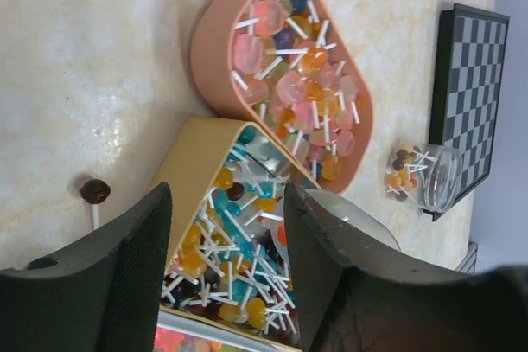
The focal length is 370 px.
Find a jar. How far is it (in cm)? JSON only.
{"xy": [424, 165], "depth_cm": 47.7}
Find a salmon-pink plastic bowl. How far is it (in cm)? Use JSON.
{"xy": [210, 55], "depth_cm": 21.9}
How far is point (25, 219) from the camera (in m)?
0.188
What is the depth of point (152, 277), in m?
0.108
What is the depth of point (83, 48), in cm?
19.5
